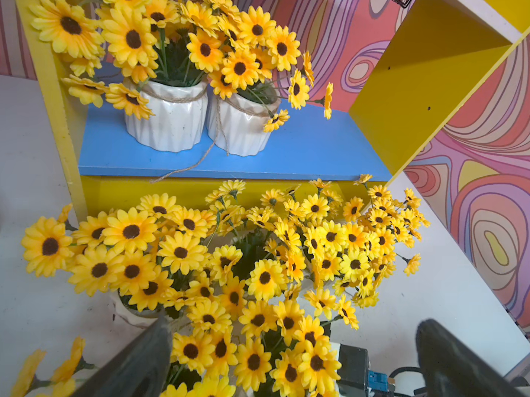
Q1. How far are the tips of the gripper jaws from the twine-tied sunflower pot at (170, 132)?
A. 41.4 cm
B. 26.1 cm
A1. B

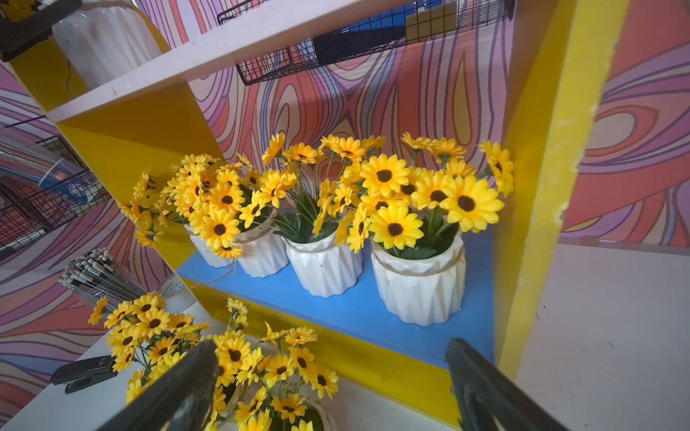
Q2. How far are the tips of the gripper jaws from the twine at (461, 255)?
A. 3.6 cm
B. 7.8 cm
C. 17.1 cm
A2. C

